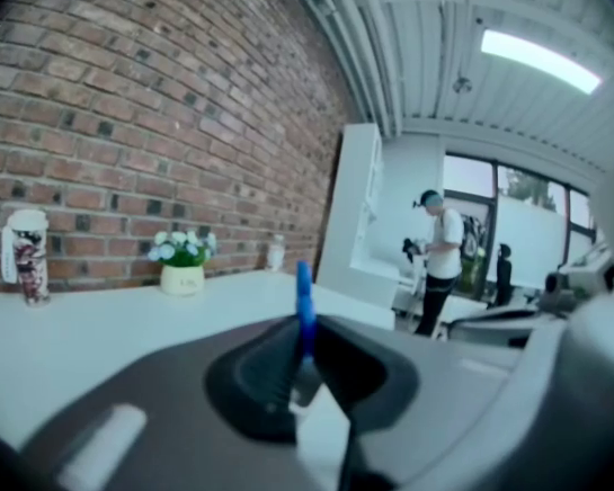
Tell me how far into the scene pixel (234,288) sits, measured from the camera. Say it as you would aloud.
fifty-four centimetres
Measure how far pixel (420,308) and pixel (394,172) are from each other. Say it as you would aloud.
one hundred eighty-seven centimetres
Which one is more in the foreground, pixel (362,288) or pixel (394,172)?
pixel (362,288)
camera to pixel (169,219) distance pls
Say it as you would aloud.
forty-two centimetres
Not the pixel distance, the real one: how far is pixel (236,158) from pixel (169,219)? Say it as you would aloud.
thirty-two centimetres
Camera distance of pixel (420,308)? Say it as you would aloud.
one hundred ninety-eight centimetres
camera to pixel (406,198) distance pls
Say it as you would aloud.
two hundred five centimetres
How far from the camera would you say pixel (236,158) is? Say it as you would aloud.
fifty-six centimetres
